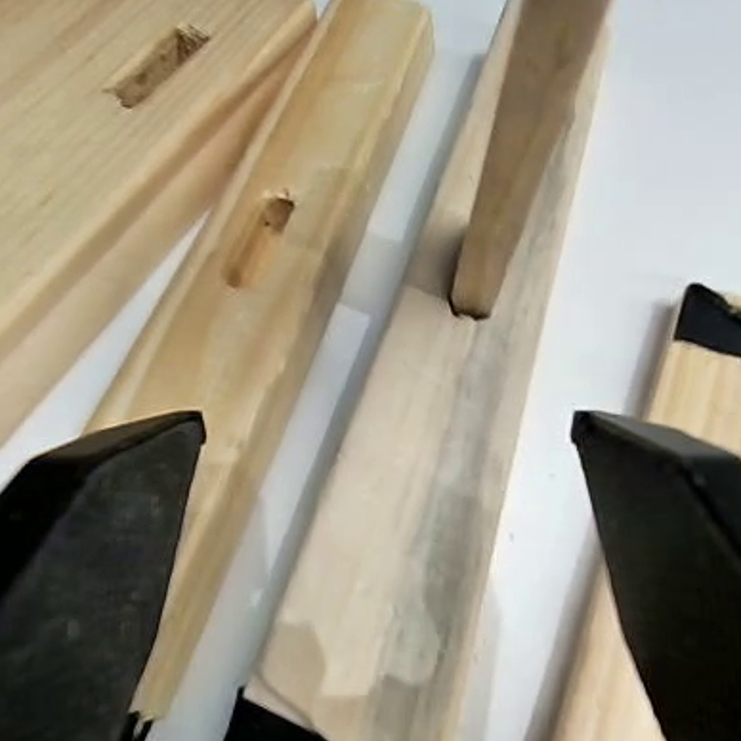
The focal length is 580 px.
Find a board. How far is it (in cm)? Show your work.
Pixel: (228, 340)
Edge pixels: (157, 310), (306, 370)
Span in pixels = sqrt((306 - 157)^2 + (370 - 310)^2) = 161 px
True span: about 3.6 cm
Distance = focal length * true span / span in pixels = 580 * 3.6 / 161 = 13.0 cm
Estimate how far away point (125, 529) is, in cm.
7.5
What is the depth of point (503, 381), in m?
0.129
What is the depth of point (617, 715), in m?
0.101
